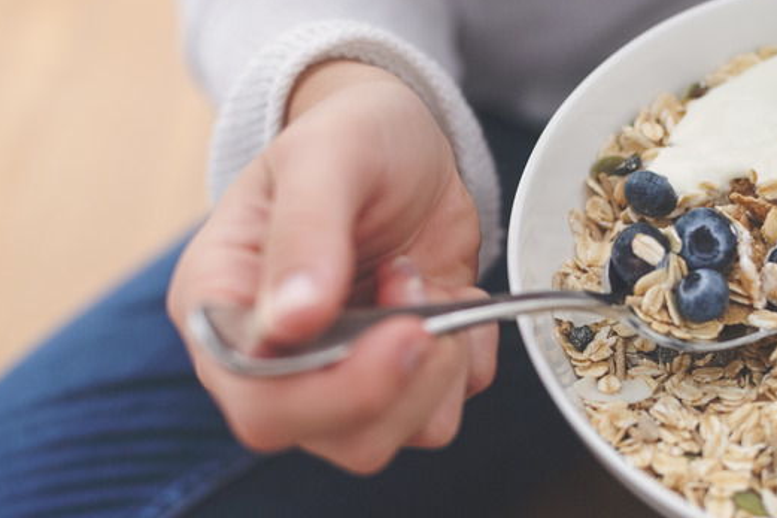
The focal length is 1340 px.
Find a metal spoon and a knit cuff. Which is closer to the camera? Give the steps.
Metal spoon: at (439, 321), depth: about 29.3 cm
Knit cuff: at (370, 48), depth: about 39.0 cm
Depths: 29.3 < 39.0
Closer to the camera: metal spoon
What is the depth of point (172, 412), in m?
0.450
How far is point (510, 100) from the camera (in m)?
0.473
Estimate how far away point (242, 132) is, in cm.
40.2
